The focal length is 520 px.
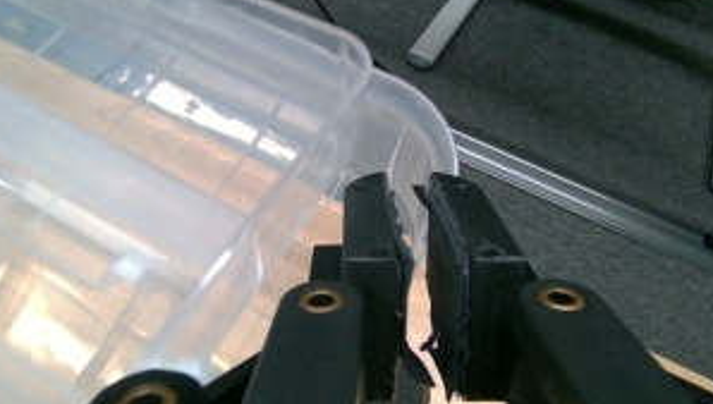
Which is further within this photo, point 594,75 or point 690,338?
point 594,75

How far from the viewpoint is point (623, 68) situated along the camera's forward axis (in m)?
1.374

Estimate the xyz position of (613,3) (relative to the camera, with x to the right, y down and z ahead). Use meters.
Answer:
(0.774, -0.598, 1.519)

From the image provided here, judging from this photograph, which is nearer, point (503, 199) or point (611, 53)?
point (503, 199)

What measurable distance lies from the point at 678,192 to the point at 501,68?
0.514 m

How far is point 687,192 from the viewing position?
1176 millimetres

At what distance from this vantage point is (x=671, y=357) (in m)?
0.973

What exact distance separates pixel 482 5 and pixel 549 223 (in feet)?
2.324

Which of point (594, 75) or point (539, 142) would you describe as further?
point (594, 75)

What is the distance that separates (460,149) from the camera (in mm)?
1191

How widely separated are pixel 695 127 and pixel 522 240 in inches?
23.92

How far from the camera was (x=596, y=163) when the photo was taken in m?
1.199

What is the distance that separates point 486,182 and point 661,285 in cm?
40.4

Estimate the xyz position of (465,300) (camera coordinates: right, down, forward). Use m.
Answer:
(0.016, 0.014, 0.076)

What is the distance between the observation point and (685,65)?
139.6cm

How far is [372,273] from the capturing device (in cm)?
7.7

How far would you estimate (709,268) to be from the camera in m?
1.071

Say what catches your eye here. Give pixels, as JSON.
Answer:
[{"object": "top tray", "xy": [386, 96]}]
